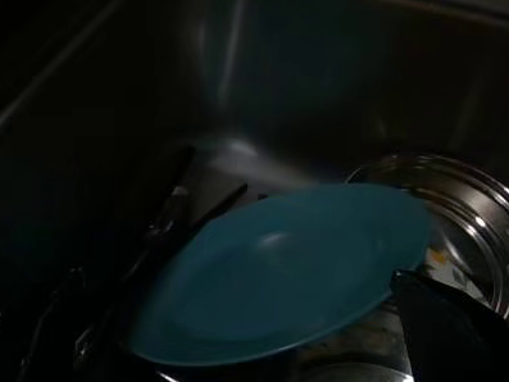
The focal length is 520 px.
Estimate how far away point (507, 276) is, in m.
0.420
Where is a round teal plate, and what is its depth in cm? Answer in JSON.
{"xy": [291, 267], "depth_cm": 37.8}
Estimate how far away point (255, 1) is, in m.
0.401
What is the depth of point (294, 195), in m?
0.418
